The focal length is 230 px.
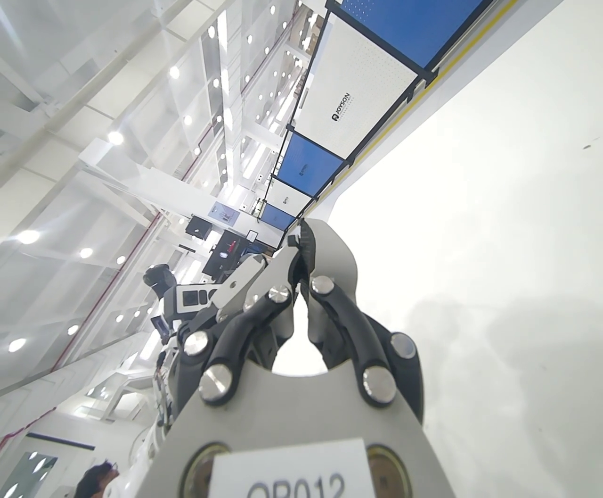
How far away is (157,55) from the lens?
12.253 ft

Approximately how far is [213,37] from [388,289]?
6.44 m

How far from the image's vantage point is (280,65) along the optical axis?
592.4 cm

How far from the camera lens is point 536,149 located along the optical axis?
186 mm

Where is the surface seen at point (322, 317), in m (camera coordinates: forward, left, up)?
(0.087, -0.007, -0.032)

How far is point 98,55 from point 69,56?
398 millimetres

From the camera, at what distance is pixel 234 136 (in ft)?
18.95

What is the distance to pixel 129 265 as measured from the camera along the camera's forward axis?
499.6 cm

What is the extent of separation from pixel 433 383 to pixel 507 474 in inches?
2.46

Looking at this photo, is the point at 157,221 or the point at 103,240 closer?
the point at 103,240

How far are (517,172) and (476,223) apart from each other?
0.05m

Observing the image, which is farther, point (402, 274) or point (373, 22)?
point (373, 22)

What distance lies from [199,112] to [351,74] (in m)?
4.47

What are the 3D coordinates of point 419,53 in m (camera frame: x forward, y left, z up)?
(1.769, -0.945, 1.522)

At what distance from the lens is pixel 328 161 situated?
313.3cm

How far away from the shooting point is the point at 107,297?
4.82 meters

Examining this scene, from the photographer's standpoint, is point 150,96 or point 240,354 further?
point 150,96

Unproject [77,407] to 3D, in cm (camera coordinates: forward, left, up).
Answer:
(424.5, 469.3, -350.0)

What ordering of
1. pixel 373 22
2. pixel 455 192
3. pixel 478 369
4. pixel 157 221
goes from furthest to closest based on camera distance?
pixel 157 221
pixel 373 22
pixel 455 192
pixel 478 369

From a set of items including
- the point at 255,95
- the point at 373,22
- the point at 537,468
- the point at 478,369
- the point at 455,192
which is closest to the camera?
the point at 537,468

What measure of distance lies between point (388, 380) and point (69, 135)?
5.14 metres

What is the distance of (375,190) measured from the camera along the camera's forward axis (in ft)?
1.54

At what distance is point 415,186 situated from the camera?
1.092 feet
